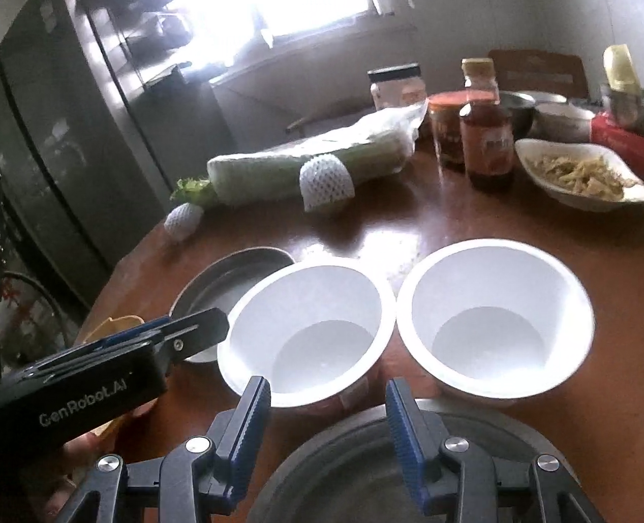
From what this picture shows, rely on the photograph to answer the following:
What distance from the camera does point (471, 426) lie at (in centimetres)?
10.9

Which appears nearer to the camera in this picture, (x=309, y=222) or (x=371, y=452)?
(x=371, y=452)

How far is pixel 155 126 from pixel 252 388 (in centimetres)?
107.1

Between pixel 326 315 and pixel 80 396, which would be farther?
pixel 326 315

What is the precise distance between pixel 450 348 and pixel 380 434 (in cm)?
8.6

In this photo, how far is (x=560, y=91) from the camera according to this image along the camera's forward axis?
814 mm

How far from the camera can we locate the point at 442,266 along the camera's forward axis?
0.598 feet

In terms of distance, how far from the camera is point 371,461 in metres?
0.13

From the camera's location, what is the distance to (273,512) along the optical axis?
0.10 metres

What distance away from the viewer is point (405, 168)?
0.43 m

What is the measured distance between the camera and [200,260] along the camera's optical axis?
1.302 feet

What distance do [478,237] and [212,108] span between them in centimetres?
131.3

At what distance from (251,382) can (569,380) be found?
184 mm

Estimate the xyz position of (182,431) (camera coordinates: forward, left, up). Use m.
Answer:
(0.198, 0.109, -0.126)

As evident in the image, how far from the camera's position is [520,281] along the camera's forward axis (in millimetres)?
172

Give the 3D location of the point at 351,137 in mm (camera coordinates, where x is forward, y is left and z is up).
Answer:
(376, -36, 157)

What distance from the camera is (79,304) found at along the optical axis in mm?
1337

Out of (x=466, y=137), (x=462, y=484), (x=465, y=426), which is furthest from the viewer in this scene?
(x=466, y=137)

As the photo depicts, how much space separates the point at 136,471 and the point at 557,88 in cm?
142.0

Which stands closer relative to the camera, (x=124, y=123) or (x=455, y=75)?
(x=124, y=123)

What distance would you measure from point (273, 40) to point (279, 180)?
117.1cm

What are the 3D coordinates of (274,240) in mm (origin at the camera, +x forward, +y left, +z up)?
(370, 56, 25)

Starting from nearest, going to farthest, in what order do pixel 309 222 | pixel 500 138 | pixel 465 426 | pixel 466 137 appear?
pixel 465 426, pixel 500 138, pixel 466 137, pixel 309 222
